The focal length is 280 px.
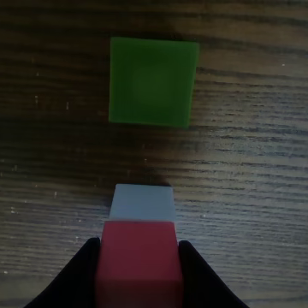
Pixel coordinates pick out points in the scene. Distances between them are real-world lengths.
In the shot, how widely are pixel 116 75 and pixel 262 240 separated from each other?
4.30 inches

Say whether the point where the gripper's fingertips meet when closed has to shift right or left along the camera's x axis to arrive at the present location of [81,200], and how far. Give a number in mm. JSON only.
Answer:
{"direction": "left", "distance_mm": 28}

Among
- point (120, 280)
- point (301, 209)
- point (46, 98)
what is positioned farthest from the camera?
point (301, 209)

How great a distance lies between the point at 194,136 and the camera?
0.392 feet

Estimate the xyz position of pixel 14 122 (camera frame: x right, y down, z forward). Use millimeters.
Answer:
(-60, -14, 115)

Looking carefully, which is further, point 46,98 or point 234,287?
point 234,287

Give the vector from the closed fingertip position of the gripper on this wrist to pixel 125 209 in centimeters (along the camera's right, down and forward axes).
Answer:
(-0.5, -1.5, 1.1)

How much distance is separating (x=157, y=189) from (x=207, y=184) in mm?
23

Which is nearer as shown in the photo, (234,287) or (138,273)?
(138,273)

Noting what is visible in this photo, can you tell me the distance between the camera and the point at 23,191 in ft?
0.418

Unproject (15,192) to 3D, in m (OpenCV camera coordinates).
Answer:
(-0.066, 0.018, 0.128)

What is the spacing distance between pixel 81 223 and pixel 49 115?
5.5 centimetres

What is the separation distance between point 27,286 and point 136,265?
4.10 inches

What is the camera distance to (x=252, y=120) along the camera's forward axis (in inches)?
4.63

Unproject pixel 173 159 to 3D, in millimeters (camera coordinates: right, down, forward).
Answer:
(9, 2, 123)

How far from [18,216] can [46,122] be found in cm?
5.2

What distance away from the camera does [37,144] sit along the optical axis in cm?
11.9

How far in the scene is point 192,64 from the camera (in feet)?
0.277

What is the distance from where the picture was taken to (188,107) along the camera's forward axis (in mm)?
90

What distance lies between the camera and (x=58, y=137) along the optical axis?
0.118 meters

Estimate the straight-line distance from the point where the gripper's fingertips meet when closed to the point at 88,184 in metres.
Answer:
0.045

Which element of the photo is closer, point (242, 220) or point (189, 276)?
point (189, 276)

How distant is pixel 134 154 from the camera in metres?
0.122

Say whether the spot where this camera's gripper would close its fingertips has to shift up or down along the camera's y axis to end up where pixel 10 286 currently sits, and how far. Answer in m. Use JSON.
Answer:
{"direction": "down", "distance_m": 0.038}

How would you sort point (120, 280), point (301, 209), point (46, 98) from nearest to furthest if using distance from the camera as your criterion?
point (120, 280) < point (46, 98) < point (301, 209)

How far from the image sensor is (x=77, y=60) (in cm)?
10.7

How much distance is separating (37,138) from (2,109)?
1.9 centimetres
